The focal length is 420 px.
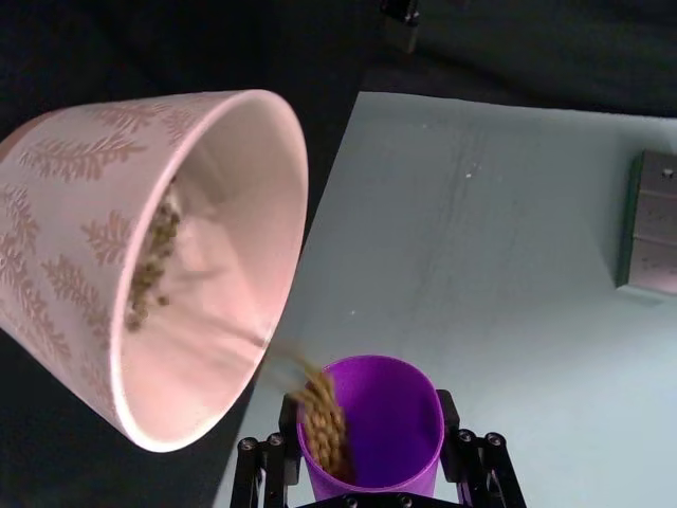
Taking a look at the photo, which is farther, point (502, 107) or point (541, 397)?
point (502, 107)

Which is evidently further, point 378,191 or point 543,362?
point 378,191

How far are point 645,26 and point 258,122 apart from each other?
0.814 metres

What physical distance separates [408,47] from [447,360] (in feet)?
1.880

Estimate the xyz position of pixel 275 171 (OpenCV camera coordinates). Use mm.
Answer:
(-29, -39, 196)

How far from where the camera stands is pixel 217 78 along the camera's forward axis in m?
0.253

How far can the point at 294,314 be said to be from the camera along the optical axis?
78.0cm

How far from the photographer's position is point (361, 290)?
77.6 cm

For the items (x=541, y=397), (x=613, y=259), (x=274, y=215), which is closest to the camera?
(x=274, y=215)

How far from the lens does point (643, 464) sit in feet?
2.106

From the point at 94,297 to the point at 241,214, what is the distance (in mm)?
118

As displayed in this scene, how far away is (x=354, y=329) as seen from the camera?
75.7 cm

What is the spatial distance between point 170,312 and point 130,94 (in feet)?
0.343

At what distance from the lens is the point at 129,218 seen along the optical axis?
3.84 inches

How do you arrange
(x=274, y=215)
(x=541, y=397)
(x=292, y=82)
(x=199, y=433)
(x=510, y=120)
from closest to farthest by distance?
(x=199, y=433)
(x=274, y=215)
(x=292, y=82)
(x=541, y=397)
(x=510, y=120)

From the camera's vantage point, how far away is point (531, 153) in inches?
31.99

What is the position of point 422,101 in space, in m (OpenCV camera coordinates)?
(0.179, -0.325, 0.878)

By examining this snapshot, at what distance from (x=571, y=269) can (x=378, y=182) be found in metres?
0.390

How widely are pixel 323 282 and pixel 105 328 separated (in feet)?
2.275

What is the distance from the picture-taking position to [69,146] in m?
0.118

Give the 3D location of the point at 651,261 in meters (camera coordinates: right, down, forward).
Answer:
(0.528, 0.013, 0.696)

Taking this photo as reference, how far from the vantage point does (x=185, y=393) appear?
17.1cm

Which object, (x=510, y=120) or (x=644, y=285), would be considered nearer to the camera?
(x=644, y=285)
